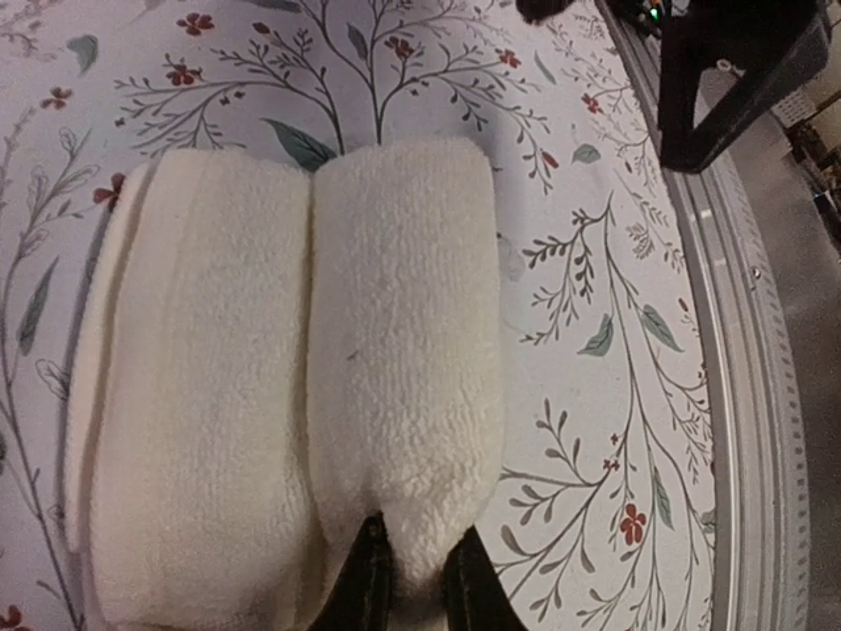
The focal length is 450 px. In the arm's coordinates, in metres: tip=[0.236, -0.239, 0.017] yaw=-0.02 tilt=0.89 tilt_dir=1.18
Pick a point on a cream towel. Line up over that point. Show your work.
Cream towel: pixel (404, 364)
Where the gripper would land: (418, 537)
Error right in the picture ≈ -0.010 m
Error up in the picture ≈ 0.037 m
Picture right, in the arm's axes = (cos(yaw), sin(yaw)) = (cos(-0.02), sin(-0.02)) = (1.000, -0.020)
Picture up, in the arm's axes = (-sin(yaw), cos(yaw)) = (0.020, 1.000)
Move = error right · picture right + error up · picture up = -0.010 · (1.000, -0.020) + 0.037 · (0.020, 1.000) = (-0.009, 0.037) m
New position = tip + move = (0.236, -0.239) + (-0.009, 0.037) = (0.227, -0.202) m
Length of the move = √((-0.009)² + 0.037²) = 0.038 m
Lined up to begin with (within 0.02 m)? 0.038 ≥ 0.02, so no
